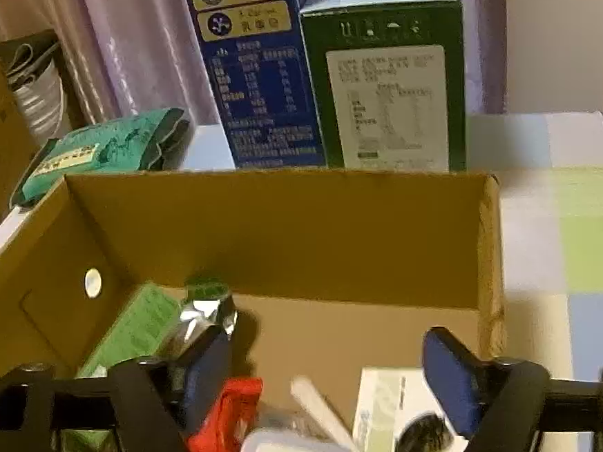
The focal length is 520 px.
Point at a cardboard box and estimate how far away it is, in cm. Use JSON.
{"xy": [383, 14], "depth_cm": 37.6}
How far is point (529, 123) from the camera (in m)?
0.578
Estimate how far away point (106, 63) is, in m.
1.485
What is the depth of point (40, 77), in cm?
133.6
